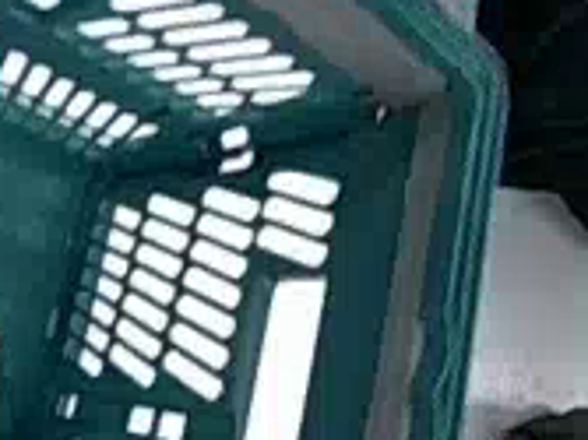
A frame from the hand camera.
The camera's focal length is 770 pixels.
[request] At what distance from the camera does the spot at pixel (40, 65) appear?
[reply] 32.6 cm
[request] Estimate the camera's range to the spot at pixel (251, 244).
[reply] 34.3 cm
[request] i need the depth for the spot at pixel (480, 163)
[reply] 28.8 cm
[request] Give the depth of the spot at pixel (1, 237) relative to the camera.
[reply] 39.6 cm
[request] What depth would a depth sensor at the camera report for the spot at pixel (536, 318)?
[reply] 257.0 cm
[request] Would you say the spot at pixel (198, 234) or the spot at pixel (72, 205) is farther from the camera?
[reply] the spot at pixel (72, 205)
